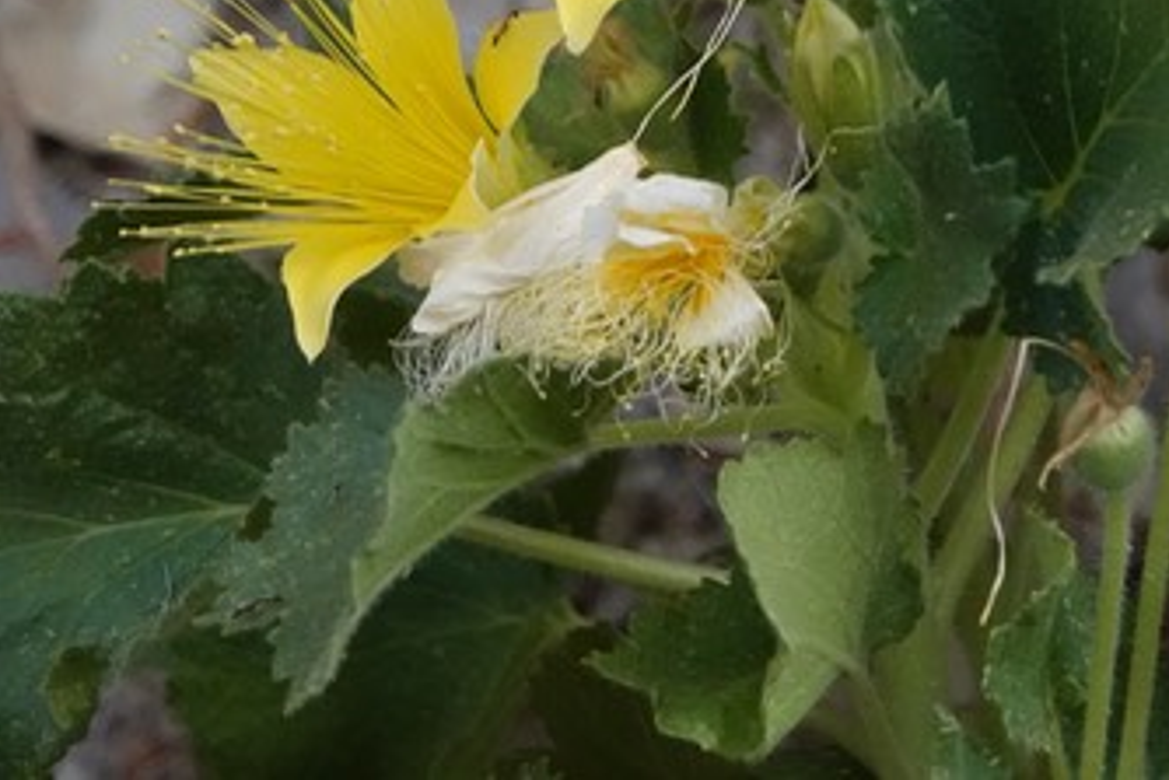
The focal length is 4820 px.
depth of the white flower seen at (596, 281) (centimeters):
57
